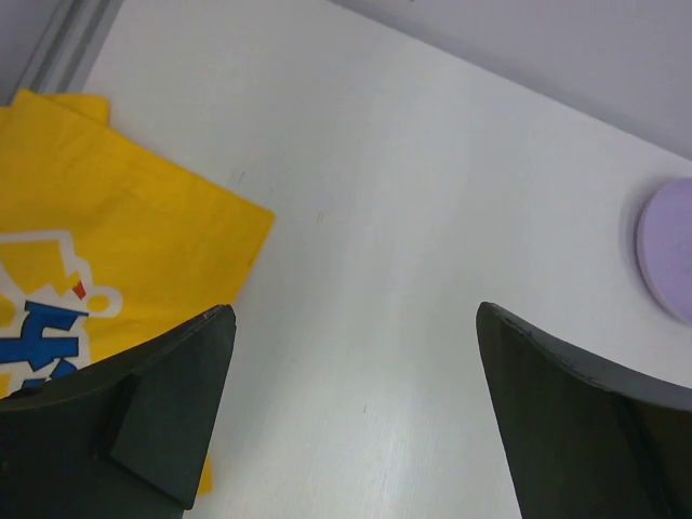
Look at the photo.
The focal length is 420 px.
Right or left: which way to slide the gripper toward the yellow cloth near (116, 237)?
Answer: Left, I think.
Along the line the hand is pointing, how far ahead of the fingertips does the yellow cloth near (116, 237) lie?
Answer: Approx. 0.179 metres.
